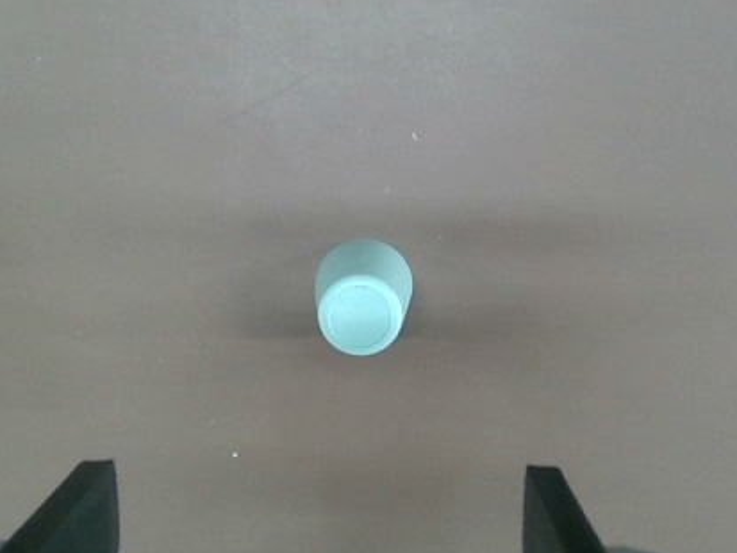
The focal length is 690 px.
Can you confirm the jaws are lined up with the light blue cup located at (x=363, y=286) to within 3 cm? Yes
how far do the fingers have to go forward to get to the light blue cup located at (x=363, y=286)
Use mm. Estimated 295 mm.
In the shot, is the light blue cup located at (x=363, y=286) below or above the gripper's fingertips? In the shot, the light blue cup located at (x=363, y=286) is above the gripper's fingertips.
